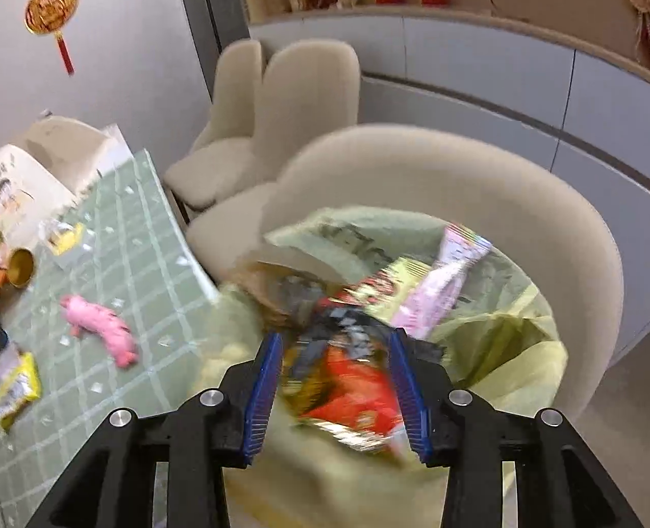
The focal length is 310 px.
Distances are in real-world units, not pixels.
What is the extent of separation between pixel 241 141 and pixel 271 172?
0.392 metres

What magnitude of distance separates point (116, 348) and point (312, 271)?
0.211m

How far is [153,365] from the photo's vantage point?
257mm

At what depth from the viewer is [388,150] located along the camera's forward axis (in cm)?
25.5

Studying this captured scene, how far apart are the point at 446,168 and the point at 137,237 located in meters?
0.404

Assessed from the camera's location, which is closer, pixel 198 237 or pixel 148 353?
pixel 148 353

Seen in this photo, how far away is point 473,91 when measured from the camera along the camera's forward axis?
0.577 metres

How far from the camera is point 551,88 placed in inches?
16.65

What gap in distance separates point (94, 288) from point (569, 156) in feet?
2.818

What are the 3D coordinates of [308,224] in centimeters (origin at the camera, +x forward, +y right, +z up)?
(25.5, -1.3, 3.2)

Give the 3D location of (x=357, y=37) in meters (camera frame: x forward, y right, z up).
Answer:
(0.722, 0.088, 0.641)

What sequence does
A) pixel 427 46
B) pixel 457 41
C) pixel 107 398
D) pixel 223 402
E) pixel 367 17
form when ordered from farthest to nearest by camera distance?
pixel 367 17
pixel 427 46
pixel 457 41
pixel 107 398
pixel 223 402

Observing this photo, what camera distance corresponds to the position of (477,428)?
0.061m

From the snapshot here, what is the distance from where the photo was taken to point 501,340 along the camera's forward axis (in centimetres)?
18.7

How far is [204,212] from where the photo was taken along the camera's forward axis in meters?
1.034

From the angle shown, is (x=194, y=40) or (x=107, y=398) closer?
(x=107, y=398)

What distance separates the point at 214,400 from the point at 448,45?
30.35 inches

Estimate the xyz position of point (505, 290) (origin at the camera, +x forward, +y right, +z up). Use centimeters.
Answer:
(19.4, 12.6, -1.9)

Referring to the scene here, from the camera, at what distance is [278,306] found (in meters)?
0.210

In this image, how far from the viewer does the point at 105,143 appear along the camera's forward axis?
0.744 metres

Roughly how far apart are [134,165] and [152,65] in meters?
1.575

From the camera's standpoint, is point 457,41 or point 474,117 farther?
point 474,117

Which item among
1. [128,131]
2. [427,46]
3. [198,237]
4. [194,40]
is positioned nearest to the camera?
[427,46]
